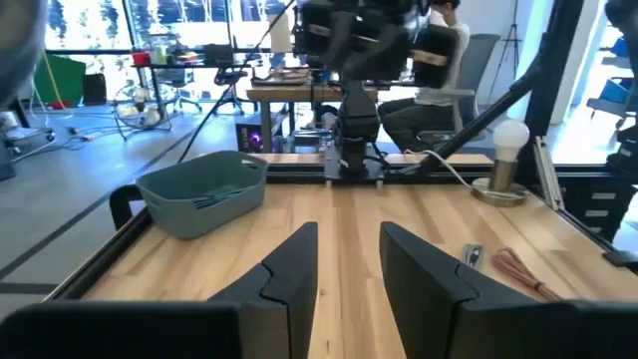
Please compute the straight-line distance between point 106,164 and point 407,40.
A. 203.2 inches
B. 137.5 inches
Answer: B.
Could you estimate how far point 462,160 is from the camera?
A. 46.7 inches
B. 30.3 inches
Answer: B.
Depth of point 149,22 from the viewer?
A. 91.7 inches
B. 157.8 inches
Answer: B.
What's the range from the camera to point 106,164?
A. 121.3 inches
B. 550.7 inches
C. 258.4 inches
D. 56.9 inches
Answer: A.
